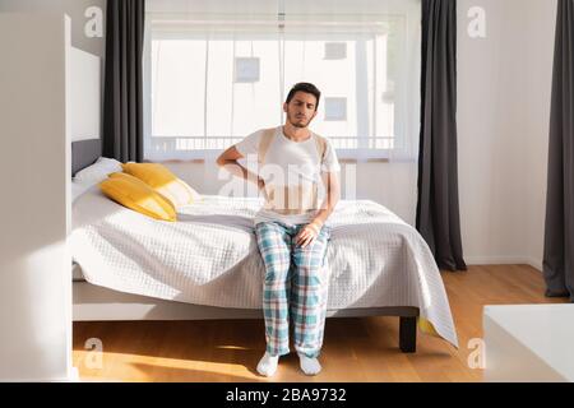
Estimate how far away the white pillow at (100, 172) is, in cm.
415.6
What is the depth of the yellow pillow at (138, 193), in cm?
353.9
